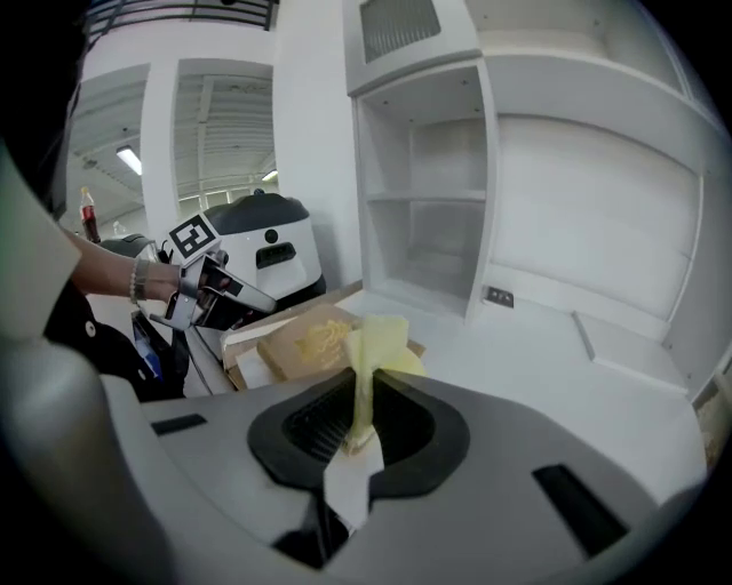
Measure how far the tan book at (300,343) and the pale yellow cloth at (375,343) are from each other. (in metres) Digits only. 0.186
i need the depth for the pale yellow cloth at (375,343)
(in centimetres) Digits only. 10.6
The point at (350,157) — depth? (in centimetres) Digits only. 66.1
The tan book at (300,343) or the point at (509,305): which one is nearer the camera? tan book at (300,343)
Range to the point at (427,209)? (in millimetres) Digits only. 528
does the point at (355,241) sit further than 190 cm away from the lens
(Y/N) N
